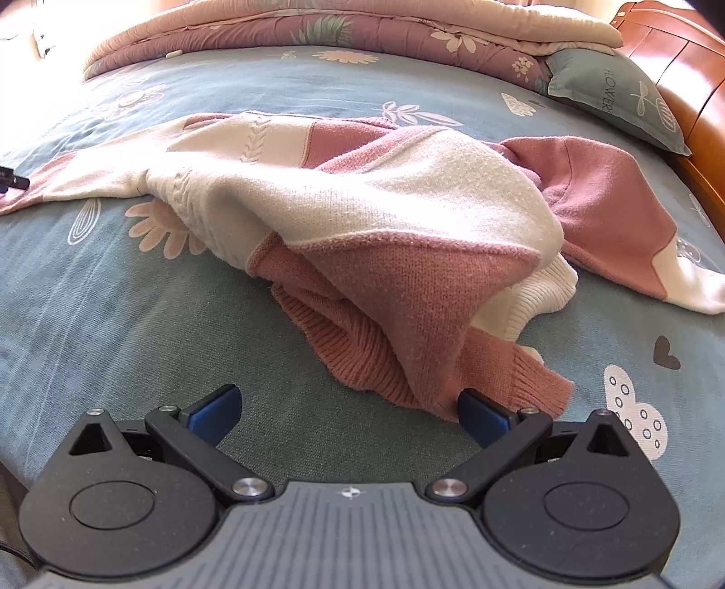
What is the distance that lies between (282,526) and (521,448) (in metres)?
0.056

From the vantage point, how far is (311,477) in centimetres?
15.3

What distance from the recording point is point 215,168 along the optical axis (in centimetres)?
16.9

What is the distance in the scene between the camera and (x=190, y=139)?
0.319m

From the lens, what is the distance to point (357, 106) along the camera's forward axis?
418mm

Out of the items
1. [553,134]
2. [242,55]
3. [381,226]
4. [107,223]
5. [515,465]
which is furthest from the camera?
[242,55]

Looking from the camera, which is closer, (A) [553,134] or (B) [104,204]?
(B) [104,204]

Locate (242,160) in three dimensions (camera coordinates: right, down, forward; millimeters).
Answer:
(-110, -153, 306)

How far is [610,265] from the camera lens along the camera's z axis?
0.776 ft

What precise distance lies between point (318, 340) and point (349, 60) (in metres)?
0.692

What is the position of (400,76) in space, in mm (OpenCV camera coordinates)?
(95, -455, 535)

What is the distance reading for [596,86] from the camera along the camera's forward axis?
1.614 feet

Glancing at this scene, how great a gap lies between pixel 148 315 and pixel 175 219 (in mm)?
100

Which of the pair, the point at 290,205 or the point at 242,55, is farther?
the point at 242,55

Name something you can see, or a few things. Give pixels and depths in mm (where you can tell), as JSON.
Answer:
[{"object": "wooden headboard", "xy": [689, 68]}, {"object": "blue-grey pillow", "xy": [612, 95]}, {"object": "sweater", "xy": [385, 227], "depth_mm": 126}]

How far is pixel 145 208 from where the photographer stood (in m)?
0.263

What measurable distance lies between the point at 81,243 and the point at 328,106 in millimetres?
362

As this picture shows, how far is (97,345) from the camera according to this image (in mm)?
182
